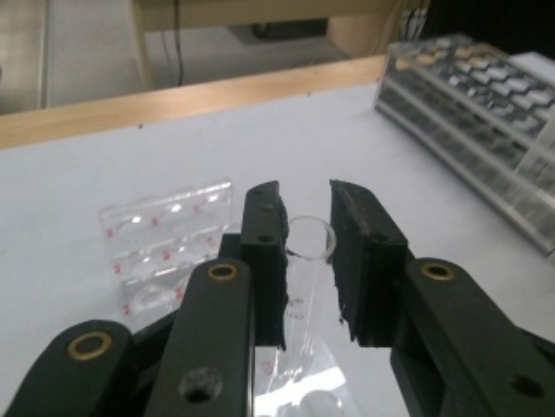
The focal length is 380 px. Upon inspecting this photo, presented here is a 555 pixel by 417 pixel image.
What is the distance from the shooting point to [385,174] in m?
0.358

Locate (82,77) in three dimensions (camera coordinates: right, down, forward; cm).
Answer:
(-96.0, -64.4, 180.4)

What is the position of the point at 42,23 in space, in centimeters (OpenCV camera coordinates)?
(-145.0, -114.0, 224.8)

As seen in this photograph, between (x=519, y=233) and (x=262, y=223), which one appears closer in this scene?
(x=262, y=223)

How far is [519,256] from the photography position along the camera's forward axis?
30.0cm

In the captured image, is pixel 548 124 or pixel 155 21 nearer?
pixel 548 124

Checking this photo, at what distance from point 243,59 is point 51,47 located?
107.2 cm

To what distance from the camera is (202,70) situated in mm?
1879

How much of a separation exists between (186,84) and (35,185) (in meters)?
1.579

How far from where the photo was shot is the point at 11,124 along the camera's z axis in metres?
0.404

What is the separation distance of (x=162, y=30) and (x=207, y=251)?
4.729 feet

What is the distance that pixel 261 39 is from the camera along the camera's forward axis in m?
2.216

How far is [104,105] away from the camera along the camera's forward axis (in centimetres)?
44.1

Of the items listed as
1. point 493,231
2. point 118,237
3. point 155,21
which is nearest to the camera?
point 118,237

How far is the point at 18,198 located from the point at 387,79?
14.72 inches

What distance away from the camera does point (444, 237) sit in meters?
0.308

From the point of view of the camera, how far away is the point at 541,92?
0.339 metres
